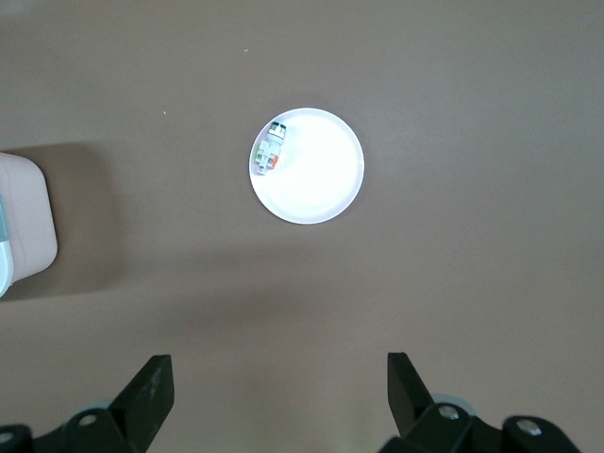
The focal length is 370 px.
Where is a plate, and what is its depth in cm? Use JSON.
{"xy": [315, 179], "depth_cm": 60.2}
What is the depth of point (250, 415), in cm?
65.4
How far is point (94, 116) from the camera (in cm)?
60.2
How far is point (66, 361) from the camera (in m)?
0.653
